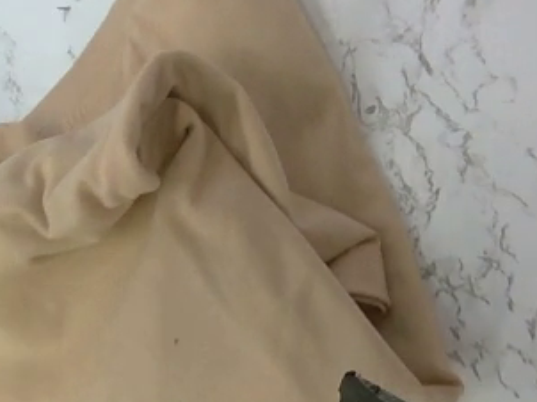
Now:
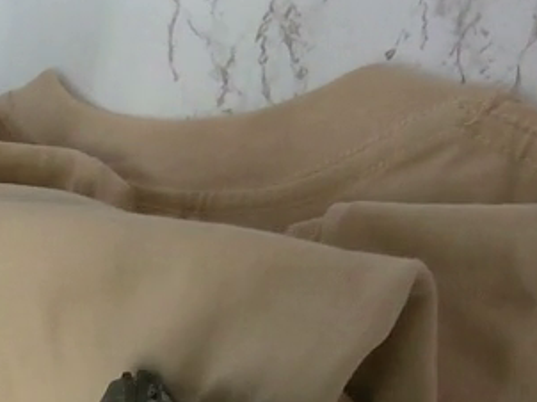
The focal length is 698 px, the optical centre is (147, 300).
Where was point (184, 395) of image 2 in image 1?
moved
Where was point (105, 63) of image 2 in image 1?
hidden
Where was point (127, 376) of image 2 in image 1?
moved
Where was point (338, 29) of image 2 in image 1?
hidden
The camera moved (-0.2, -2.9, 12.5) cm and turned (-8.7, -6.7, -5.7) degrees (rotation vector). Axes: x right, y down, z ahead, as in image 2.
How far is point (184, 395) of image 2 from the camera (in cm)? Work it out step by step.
Same point in image 1: it moved, so can't triangulate
Estimated depth ≈ 15.1 cm
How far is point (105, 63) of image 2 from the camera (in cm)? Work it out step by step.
Same point in image 1: hidden, so can't triangulate
Estimated depth ≈ 26.5 cm
